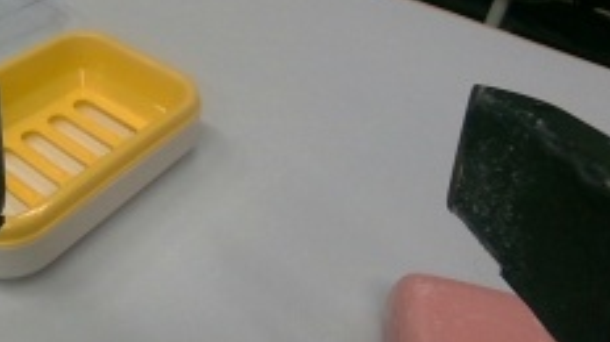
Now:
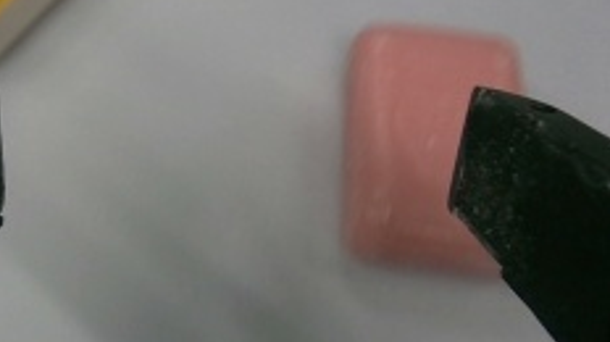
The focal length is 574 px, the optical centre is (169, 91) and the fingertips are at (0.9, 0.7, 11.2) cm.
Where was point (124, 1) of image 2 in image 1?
[171, 228]
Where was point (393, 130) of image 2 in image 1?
out of view
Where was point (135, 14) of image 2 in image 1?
[180, 241]
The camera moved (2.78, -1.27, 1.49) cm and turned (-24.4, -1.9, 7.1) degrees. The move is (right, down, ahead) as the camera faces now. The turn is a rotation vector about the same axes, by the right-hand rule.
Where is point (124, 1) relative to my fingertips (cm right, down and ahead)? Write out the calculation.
In image 1: (171, 228)
Lens distortion: small
Corrected for the turn = (171, 228) rotated by (24.4, 1.9, -7.1) degrees = (192, -22)
Disparity in x = 192 - 124 = 68 px
Pixels from centre = 192 - 169 = 23 px
Depth = (focal length * move right - pixels from centre * move ahead) / disparity = (574 * 2.78 - 23 * 1.49) / 68 = (1595.72 - 34.27) / 68 = 1561.45 / 68 = 23.0 cm
Right of the camera = (x - centre x) * depth / focal length = (124 - 169) * 23.0 / 574 = -1.8 cm
Down from the camera = (y - centre y) * depth / focal length = (1 - 91) * 23.0 / 574 = -3.6 cm
From the fingertips = (right, down, depth) - fingertips = (-1.8, -3.6, 23.0) - (0.9, 0.7, 11.2) = (-2.7, -4.3, 11.8) cm
Between the fingers? no
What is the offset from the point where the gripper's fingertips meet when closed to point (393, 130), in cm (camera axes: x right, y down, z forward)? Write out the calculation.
In image 1: out of view, so can't triangulate
Depth: about 17.3 cm
Right of the camera = (x - centre x) * depth / focal length = (393 - 169) * 17.3 / 574 = 6.8 cm
Down from the camera = (y - centre y) * depth / focal length = (130 - 91) * 17.3 / 574 = 1.2 cm
From the fingertips = (right, down, depth) - fingertips = (6.8, 1.2, 17.3) - (0.9, 0.7, 11.2) = (5.9, 0.5, 6.1) cm
Between the fingers? no
